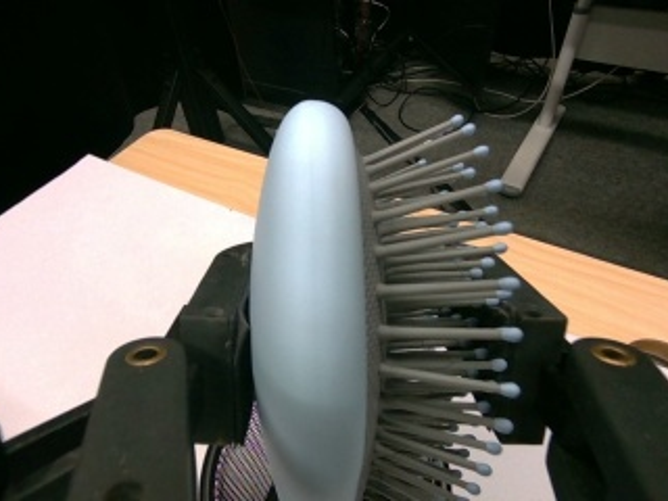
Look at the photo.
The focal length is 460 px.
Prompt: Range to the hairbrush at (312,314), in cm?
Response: about 6.3 cm

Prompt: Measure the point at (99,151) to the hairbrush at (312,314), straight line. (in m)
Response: about 1.462 m

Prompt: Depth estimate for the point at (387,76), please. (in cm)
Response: about 187.8 cm

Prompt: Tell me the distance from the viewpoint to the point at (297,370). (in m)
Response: about 0.063 m

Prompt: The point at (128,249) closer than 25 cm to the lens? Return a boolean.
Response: false

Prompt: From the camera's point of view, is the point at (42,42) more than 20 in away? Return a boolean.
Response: true

